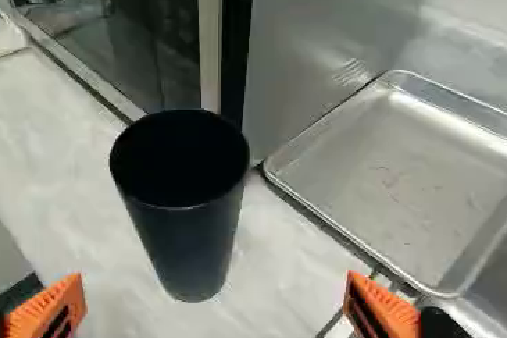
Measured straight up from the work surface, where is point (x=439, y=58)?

approximately 4.0 cm

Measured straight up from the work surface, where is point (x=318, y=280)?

approximately 0.0 cm

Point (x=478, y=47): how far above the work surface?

approximately 7.0 cm

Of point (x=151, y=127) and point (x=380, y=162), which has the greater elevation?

point (x=151, y=127)

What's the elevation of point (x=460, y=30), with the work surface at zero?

approximately 8.1 cm

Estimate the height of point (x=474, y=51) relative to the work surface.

approximately 6.4 cm

